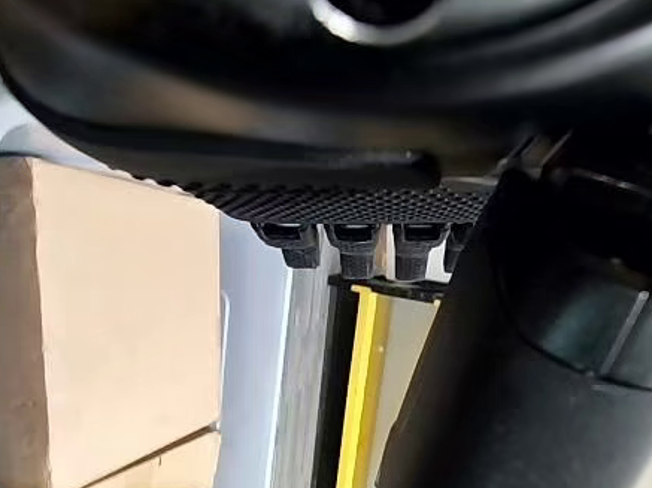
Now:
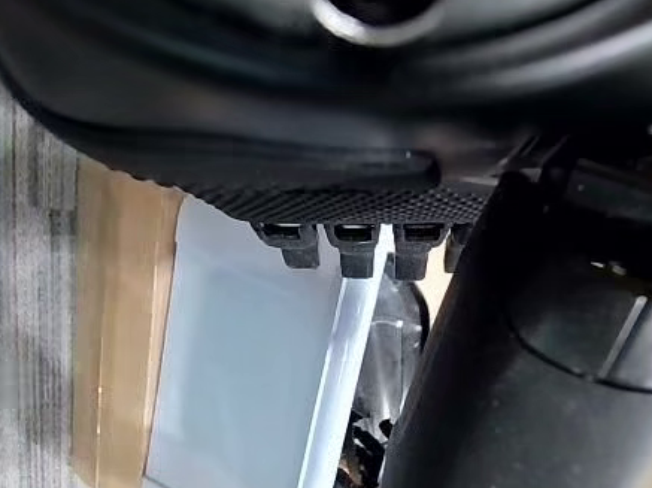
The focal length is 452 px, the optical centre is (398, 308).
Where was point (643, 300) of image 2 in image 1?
on the gripper
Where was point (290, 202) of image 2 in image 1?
on the gripper
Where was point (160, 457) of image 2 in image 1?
out of view
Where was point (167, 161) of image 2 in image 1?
on the gripper
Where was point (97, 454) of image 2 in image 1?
out of view
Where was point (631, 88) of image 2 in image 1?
on the gripper
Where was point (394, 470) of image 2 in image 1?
on the gripper
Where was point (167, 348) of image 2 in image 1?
out of view
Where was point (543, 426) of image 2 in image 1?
on the gripper
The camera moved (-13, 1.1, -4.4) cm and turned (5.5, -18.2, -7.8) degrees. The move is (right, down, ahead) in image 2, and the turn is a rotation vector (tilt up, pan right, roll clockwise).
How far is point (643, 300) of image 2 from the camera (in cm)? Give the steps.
Match in image 1: it moves with the camera, so can't triangulate
Depth ≈ 5.5 cm
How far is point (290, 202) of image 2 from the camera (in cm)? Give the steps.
Match in image 1: it moves with the camera, so can't triangulate
Depth ≈ 8.4 cm
